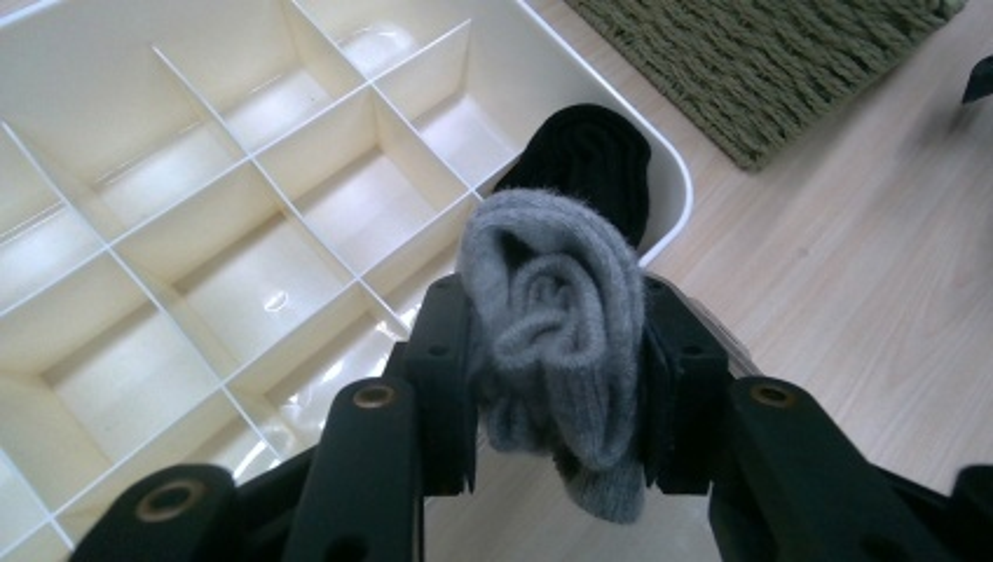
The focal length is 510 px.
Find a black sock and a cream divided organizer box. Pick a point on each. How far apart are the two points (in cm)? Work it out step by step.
Black sock: pixel (581, 160), depth ≈ 19.4 cm
Cream divided organizer box: pixel (176, 235), depth ≈ 19.5 cm
Gap across the image ≈ 15.9 cm
Depth gap = 19.5 − 19.4 = 0.1 cm
Total distance = √(gap across the image² + depth gap²) = √(15.9² + 0.1²) = 15.9 cm
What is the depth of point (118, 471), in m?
0.164
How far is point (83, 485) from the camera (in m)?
0.172
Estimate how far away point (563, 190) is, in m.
0.195
